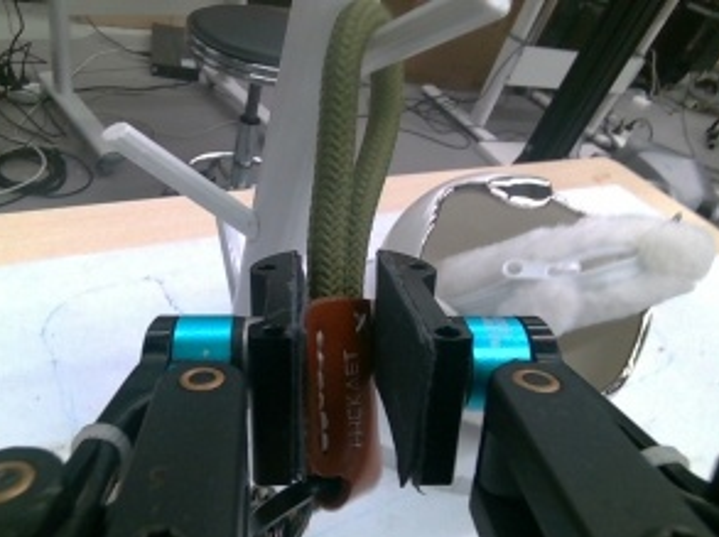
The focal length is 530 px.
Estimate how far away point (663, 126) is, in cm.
291.9
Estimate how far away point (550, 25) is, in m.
2.241
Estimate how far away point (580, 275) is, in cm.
19.7
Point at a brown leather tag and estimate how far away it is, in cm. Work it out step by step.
Location: (339, 388)
Endpoints: (340, 299), (344, 501)
Size in the image = √((344 − 340)² + (501 − 299)²) = 202 px
Real size ≈ 3.7 cm
Distance from the camera = focal length × real size / size in the image = 530 × 3.7 / 202 = 9.7 cm
